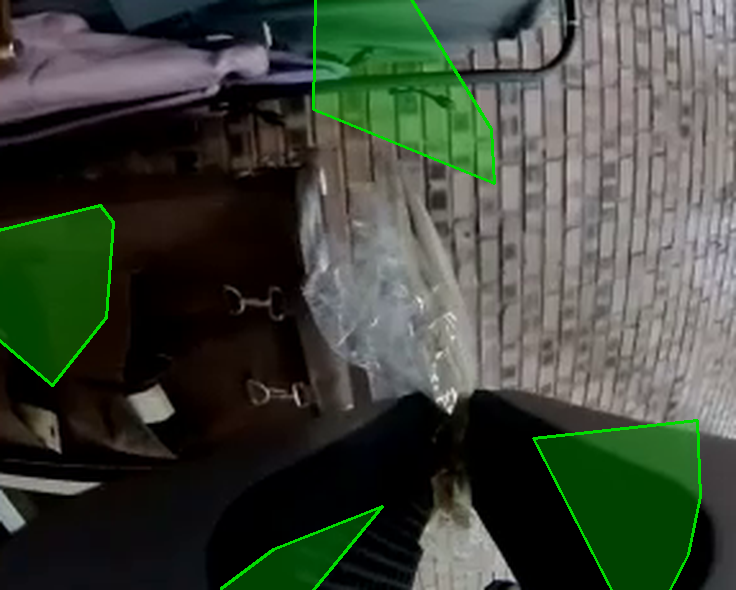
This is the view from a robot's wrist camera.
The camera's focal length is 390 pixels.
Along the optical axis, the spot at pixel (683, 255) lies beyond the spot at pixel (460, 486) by 86cm.
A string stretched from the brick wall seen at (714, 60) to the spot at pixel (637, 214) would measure 58cm.
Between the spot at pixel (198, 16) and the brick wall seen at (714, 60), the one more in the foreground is the spot at pixel (198, 16).
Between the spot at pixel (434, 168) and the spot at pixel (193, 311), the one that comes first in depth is the spot at pixel (193, 311).
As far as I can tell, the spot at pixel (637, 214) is 90cm from the camera.
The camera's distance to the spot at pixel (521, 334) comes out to 102cm.
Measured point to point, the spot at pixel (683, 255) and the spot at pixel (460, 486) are 130cm apart.
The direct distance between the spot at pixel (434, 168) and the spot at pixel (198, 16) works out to 55cm.
